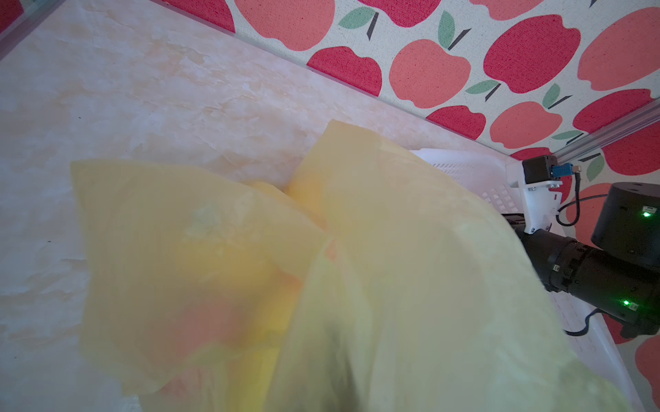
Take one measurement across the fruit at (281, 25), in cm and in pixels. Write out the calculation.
Real size ≈ 15.6 cm
Edge pixels: (251, 25), (331, 25)
Size in pixels = 331 − 251 = 80 px
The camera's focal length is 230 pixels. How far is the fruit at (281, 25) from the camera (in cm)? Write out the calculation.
Depth = focal length × real size / size in pixels = 230 × 15.6 / 80 = 44.9 cm
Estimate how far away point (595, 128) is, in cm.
62.9
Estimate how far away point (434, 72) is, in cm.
52.1
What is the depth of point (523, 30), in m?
0.449
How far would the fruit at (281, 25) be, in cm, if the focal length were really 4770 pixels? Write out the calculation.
Depth = focal length × real size / size in pixels = 4770 × 15.6 / 80 = 930.1 cm
